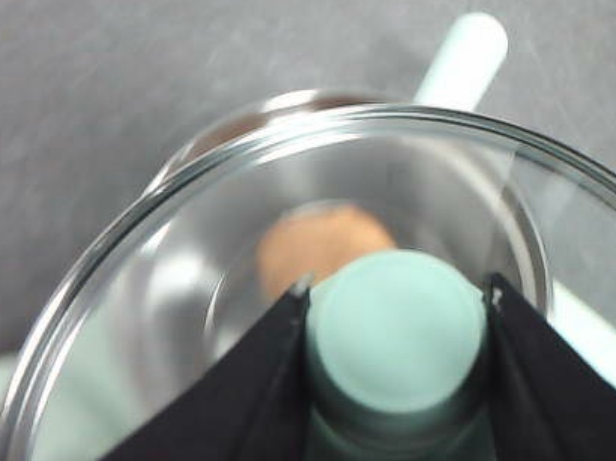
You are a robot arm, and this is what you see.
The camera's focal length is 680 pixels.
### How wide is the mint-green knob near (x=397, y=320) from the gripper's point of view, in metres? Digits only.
0.03

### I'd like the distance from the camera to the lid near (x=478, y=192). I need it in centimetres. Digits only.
18

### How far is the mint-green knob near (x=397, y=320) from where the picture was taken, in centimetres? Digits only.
11

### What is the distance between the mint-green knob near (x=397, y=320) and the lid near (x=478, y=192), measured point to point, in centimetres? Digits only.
8

